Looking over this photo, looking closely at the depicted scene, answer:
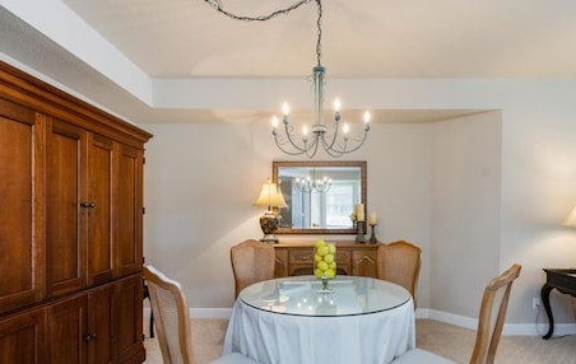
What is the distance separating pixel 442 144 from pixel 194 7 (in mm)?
2961

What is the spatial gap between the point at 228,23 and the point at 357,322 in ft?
7.05

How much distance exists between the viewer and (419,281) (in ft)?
13.2

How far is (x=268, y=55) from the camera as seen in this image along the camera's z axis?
3.09m

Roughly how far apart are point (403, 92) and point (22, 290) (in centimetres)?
340

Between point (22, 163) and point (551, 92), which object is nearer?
point (22, 163)

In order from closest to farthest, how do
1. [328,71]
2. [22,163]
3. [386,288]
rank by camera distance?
[22,163]
[386,288]
[328,71]

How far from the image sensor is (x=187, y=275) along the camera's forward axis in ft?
13.7

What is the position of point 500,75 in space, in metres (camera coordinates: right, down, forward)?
(2.11, -1.04, 3.42)

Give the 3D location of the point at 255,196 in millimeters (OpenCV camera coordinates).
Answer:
(-368, 186, 4205)

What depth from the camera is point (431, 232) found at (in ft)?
13.2

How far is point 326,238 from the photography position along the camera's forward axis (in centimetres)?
407

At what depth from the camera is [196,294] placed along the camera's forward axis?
4.17 m

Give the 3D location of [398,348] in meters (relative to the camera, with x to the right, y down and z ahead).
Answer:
(0.63, 0.94, 1.88)

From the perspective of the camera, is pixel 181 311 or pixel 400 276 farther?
pixel 400 276

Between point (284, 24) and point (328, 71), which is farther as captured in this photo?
point (328, 71)

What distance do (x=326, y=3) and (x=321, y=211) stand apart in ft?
7.76

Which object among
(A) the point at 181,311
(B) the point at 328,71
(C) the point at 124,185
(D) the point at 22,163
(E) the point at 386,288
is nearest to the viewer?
(A) the point at 181,311

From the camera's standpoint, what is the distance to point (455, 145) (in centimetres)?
387

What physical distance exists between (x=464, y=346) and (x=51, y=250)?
336cm

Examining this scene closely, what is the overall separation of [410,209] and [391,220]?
10.5 inches

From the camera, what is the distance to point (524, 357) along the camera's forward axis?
9.29 ft

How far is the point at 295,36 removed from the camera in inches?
107
